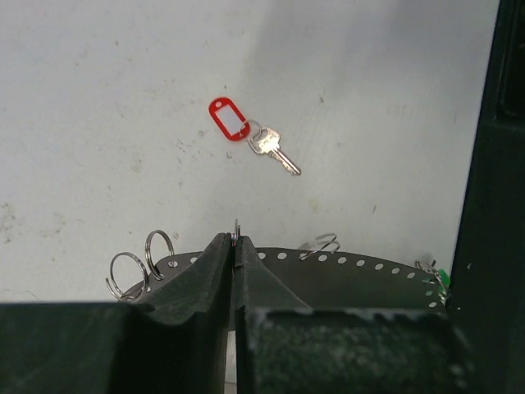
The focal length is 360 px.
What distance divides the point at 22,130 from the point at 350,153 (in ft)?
1.013

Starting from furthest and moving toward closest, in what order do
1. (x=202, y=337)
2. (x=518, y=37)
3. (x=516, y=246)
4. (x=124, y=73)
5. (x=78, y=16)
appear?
1. (x=78, y=16)
2. (x=124, y=73)
3. (x=518, y=37)
4. (x=516, y=246)
5. (x=202, y=337)

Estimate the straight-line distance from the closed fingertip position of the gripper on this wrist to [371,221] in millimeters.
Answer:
140

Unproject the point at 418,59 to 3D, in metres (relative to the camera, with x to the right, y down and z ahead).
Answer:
(0.129, -0.114, 0.300)

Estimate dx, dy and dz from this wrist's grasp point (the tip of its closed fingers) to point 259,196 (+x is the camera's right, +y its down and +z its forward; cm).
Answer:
(0.9, -1.9, 12.6)

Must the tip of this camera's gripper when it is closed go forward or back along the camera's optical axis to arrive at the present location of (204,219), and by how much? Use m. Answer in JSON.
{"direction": "forward", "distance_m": 0.126}

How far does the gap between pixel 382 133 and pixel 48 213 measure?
28.6 centimetres

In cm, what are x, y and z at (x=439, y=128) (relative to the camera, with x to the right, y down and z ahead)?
(13.4, -5.2, 27.6)

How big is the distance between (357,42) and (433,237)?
17.9 cm

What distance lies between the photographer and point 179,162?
0.296 meters

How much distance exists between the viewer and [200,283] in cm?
9.1

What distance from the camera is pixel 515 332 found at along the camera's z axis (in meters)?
0.220

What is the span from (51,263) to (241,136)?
0.187 meters

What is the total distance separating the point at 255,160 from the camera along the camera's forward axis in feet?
0.941

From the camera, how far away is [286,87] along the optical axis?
12.11 inches

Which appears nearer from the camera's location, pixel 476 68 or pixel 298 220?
pixel 298 220

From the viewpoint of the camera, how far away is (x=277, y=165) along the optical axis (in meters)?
0.283

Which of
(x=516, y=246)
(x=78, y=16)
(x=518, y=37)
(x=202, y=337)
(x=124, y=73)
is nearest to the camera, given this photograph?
(x=202, y=337)

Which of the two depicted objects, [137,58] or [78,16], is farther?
[78,16]

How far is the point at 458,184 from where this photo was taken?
25.8 centimetres

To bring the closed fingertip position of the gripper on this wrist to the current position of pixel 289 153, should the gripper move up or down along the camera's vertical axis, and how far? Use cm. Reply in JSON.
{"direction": "up", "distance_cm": 5.3}

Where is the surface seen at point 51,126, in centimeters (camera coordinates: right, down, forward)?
(-20.2, -6.8, 33.1)

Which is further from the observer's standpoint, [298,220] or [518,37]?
[518,37]

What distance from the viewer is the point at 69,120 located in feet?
1.081

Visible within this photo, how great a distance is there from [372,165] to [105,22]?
31.4 cm

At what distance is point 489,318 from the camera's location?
0.224 m

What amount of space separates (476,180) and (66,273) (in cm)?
31.8
